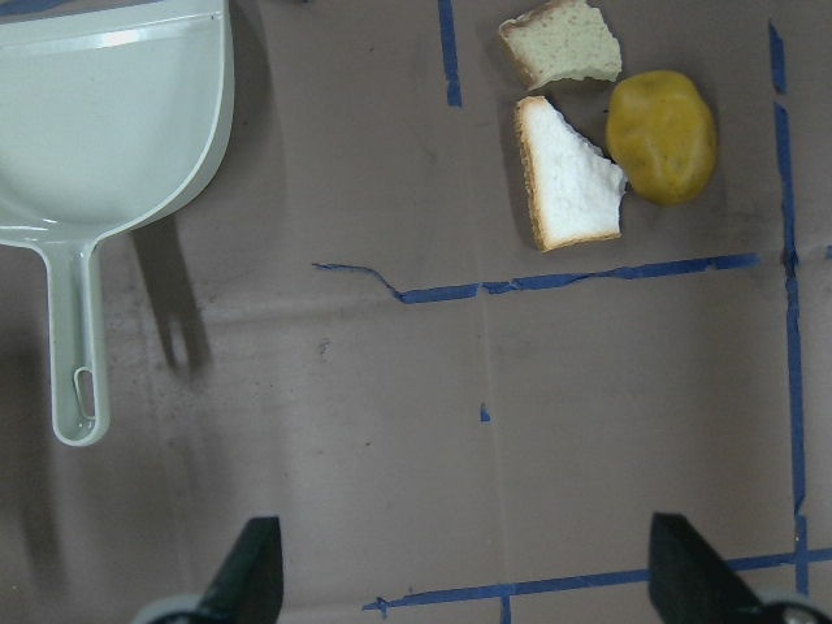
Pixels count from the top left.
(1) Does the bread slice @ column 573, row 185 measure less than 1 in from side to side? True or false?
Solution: false
